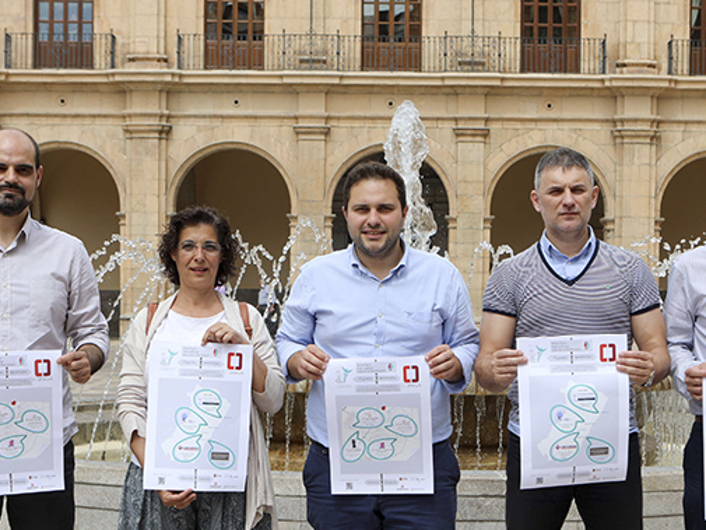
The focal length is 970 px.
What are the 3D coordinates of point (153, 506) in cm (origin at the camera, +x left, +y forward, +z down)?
(72, 351, 87)

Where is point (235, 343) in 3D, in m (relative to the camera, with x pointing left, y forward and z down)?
(0.41, 3.42, 0.28)

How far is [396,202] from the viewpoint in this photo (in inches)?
136

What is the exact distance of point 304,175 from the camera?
22901mm

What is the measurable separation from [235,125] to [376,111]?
338 centimetres

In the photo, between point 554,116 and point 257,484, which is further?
point 554,116

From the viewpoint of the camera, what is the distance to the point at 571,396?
134 inches

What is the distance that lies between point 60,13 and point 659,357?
74.6 feet

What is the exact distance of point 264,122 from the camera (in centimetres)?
2311

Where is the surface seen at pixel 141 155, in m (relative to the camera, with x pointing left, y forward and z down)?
(4.97, 22.94, -2.57)

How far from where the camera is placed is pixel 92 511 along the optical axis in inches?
209

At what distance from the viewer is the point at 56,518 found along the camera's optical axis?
373 centimetres

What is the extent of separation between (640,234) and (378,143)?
6541mm

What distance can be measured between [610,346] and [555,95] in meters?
20.5

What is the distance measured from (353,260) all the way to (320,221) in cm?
1927

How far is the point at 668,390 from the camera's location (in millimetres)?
8761

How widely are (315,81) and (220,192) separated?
22.8 feet

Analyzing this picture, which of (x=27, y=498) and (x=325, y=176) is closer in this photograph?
(x=27, y=498)

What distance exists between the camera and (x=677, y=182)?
27.6 metres

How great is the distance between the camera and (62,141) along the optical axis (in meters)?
23.3

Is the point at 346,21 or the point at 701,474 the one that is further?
the point at 346,21
